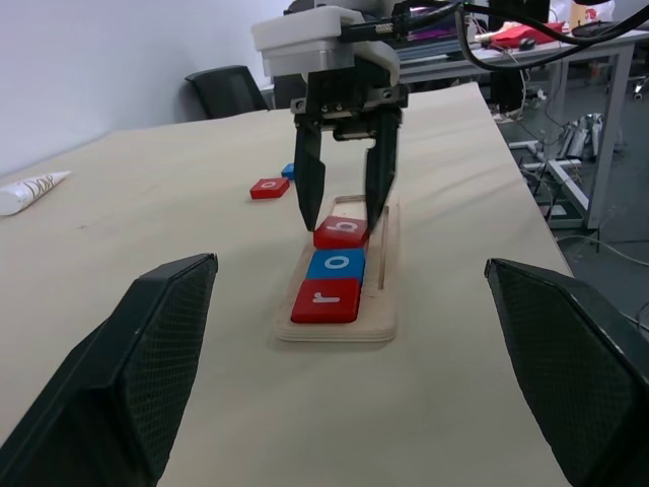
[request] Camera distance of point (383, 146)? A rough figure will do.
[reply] 0.23m
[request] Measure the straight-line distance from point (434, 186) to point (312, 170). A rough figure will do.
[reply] 0.13m
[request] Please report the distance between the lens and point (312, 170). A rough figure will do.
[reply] 0.25m
